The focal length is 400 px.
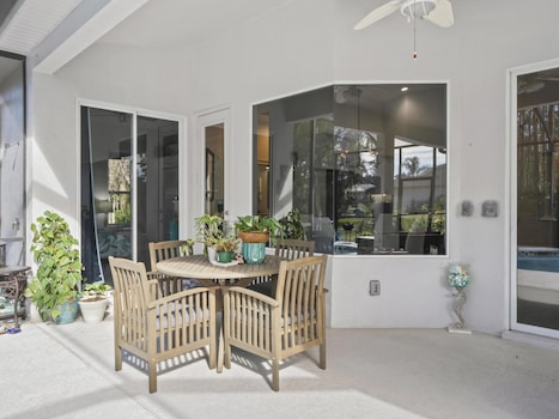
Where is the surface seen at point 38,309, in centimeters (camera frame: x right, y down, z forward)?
(-252, 105, 406)

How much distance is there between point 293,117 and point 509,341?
3.12 meters

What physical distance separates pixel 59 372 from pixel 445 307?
3.61 metres

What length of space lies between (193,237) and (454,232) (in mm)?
3369

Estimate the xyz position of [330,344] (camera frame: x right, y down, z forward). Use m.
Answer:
(0.46, 1.23, 3.69)

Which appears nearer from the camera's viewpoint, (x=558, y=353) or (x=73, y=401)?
(x=73, y=401)

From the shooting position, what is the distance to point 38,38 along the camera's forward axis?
3.80 m

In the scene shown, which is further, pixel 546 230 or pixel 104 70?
pixel 104 70

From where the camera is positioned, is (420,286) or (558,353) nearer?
(558,353)

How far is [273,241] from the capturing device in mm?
4772

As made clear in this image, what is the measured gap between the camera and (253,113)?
507 cm

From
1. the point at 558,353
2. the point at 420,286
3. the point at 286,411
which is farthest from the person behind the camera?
the point at 420,286

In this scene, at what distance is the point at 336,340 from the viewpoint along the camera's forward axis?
12.4ft

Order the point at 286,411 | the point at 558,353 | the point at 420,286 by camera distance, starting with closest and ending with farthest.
1. the point at 286,411
2. the point at 558,353
3. the point at 420,286

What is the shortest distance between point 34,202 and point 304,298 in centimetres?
311

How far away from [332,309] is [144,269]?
7.29 feet

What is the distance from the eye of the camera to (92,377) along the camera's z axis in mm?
2868

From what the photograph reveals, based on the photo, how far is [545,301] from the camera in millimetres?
3898

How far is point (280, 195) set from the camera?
15.8 ft

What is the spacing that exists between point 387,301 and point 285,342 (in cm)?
175

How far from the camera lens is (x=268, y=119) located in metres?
4.90

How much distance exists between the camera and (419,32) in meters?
4.19

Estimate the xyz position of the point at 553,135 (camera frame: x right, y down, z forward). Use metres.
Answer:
(2.52, -0.68, 3.85)
